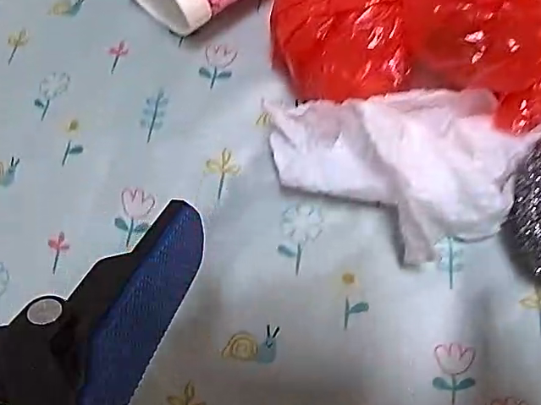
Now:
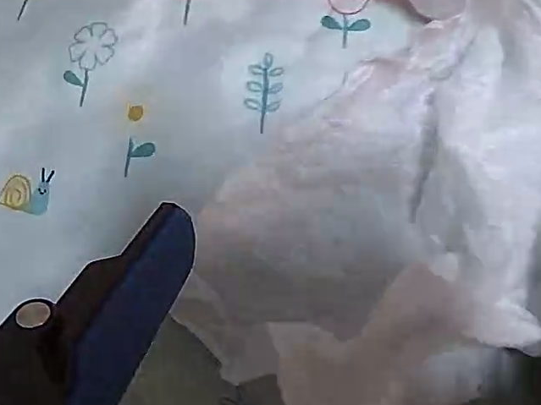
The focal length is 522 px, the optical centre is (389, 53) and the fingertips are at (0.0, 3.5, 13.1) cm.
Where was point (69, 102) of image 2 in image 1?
[286, 271]
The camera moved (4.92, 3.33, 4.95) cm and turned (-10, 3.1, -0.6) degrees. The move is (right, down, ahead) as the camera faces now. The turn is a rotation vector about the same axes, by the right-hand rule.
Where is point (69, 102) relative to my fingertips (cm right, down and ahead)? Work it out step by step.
Same point in image 1: (286, 271)
Lens distortion: too large to triangulate
Depth ~ 13.7 cm
Right of the camera ~ -9.7 cm
Down from the camera ~ 1.5 cm
From the fingertips = (right, down, depth) - fingertips = (-9.7, 1.5, 13.7) - (0.0, 3.5, 13.1) = (-9.7, -2.0, 0.6) cm
Between the fingers? no
